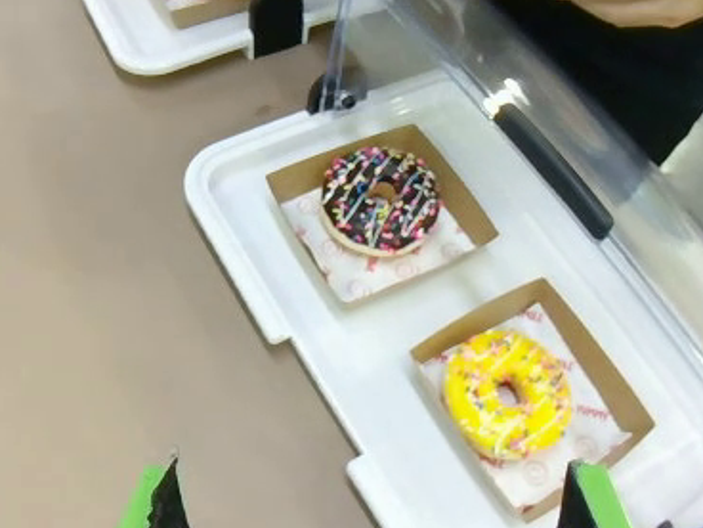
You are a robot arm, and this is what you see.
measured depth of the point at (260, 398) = 47.3 cm
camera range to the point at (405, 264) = 52.8 cm
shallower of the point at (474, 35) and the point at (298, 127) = The point at (474, 35)
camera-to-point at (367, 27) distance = 50.5 cm
